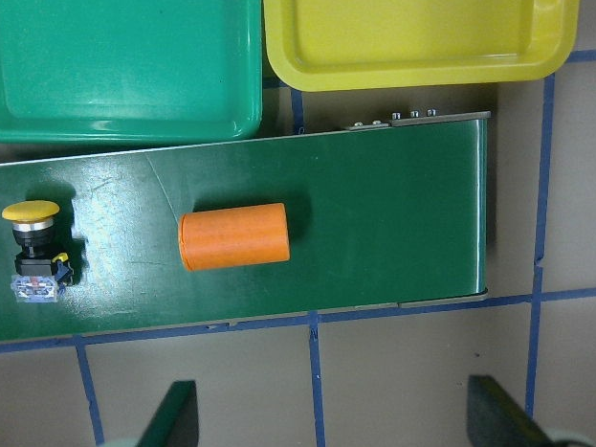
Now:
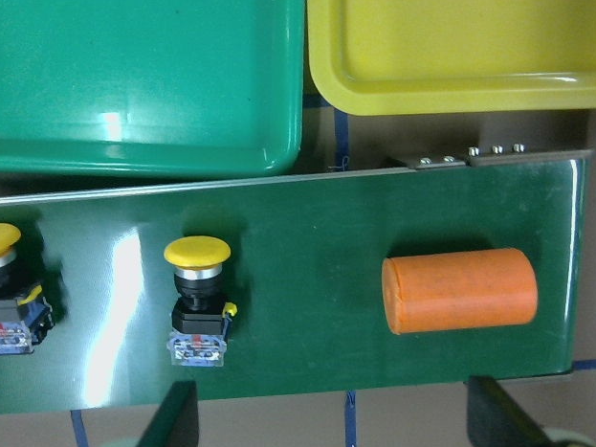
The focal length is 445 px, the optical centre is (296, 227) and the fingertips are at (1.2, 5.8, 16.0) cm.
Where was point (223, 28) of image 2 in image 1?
[198, 24]
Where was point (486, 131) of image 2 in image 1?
[415, 104]
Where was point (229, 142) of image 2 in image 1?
[205, 116]
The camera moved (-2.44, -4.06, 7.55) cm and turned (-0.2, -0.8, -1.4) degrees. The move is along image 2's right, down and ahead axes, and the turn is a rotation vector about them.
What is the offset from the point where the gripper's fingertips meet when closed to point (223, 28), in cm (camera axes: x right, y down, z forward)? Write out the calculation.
Same point in image 1: (198, 24)
Lens distortion: small
With the camera's turn undone = (198, 24) rotated by (0.2, 0.8, 1.4) degrees = (209, 20)
Parallax in x = 209 - 223 = -14 px
Pixels from centre = 209 - 296 = -87 px
Depth = (focal length * move right - pixels from centre * move ahead) / parallax = (445 * (-2.44) - (-87) * 7.55) / (-14) = (-1085.8 - (-656.85)) / (-14) = -428.95 / (-14) = 30.6 cm
Right of the camera = (x - centre x) * depth / focal length = (223 - 296) * 30.6 / 445 = -5.0 cm
Down from the camera = (y - centre y) * depth / focal length = (28 - 227) * 30.6 / 445 = -13.7 cm
Offset = (right, down, depth) - fingertips = (-5.0, -13.7, 30.6) - (1.2, 5.8, 16.0) = (-6.2, -19.5, 14.6) cm
If I closed now, would that point be between the fingertips? no
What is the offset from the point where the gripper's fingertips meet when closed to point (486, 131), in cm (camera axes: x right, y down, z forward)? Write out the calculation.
Same point in image 1: (415, 104)
Lens distortion: small
With the camera's turn undone = (415, 104) rotated by (0.2, 0.8, 1.4) degrees = (425, 105)
Parallax in x = 425 - 486 = -61 px
Pixels from centre = 425 - 296 = 129 px
Depth = (focal length * move right - pixels from centre * move ahead) / parallax = (445 * (-2.44) - 129 * 7.55) / (-61) = (-1085.8 - 973.95) / (-61) = -2059.75 / (-61) = 33.8 cm
Right of the camera = (x - centre x) * depth / focal length = (486 - 296) * 33.8 / 445 = 14.4 cm
Down from the camera = (y - centre y) * depth / focal length = (131 - 227) * 33.8 / 445 = -7.3 cm
Offset = (right, down, depth) - fingertips = (14.4, -7.3, 33.8) - (1.2, 5.8, 16.0) = (13.2, -13.1, 17.8) cm
If I closed now, would that point be between the fingertips? no
